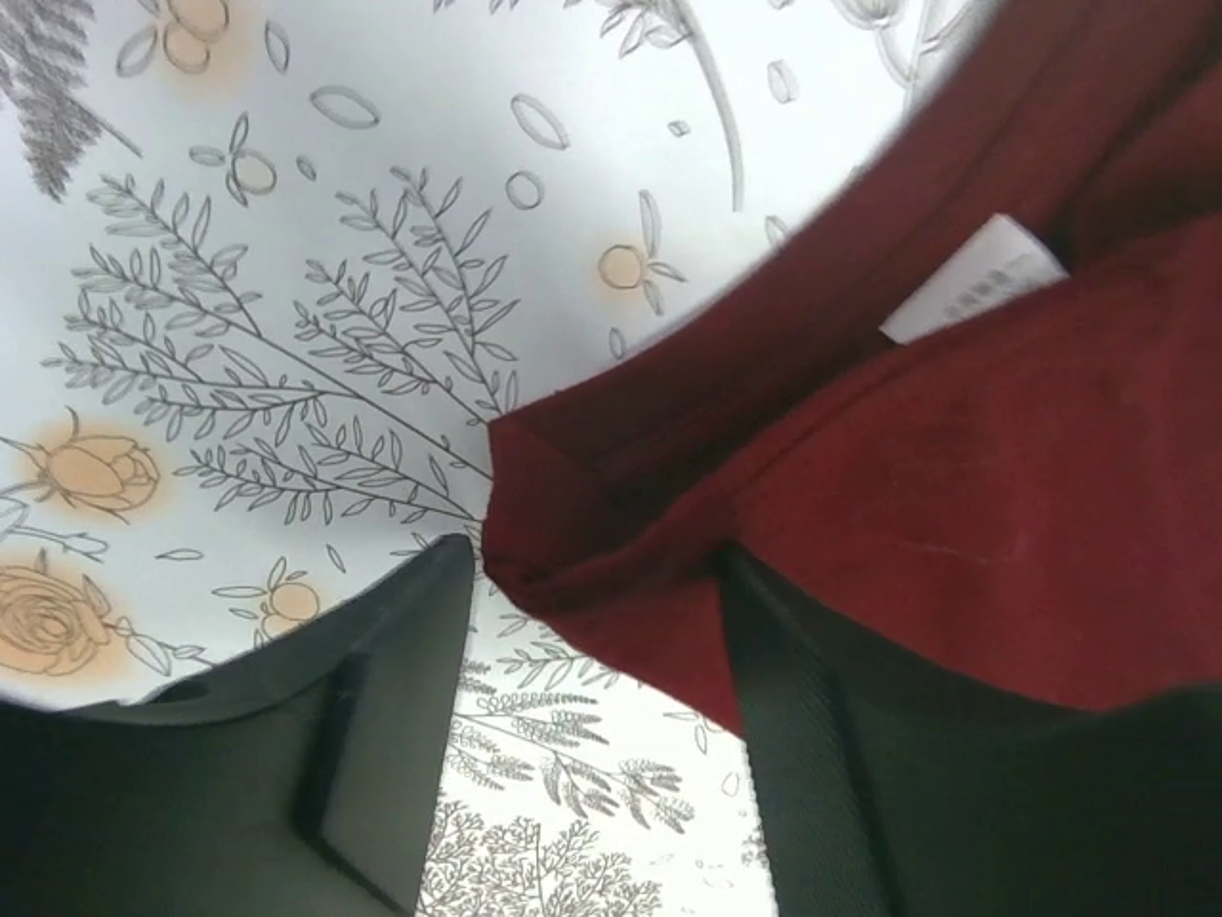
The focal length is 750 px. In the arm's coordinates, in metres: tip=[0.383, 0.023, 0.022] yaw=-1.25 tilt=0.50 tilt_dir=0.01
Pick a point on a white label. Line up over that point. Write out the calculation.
White label: pixel (974, 283)
Where the gripper would land: (587, 549)
Offset right in the picture ≈ 0.077 m
Offset up in the picture ≈ 0.051 m
Picture right, in the arm's axes = (cos(yaw), sin(yaw)) = (cos(-1.25), sin(-1.25)) = (0.315, -0.949)
Picture up, in the arm's axes = (-sin(yaw), cos(yaw)) = (0.949, 0.315)
Move = offset right * picture right + offset up * picture up = 0.077 * (0.315, -0.949) + 0.051 * (0.949, 0.315) = (0.073, -0.057) m
Target = tip + move = (0.383, 0.023) + (0.073, -0.057) = (0.456, -0.034) m
Distance to move = sqrt(0.073^2 + (-0.057)^2) = 0.093 m
Already lined up (within 0.02 m)? 0.093 >= 0.02, so no
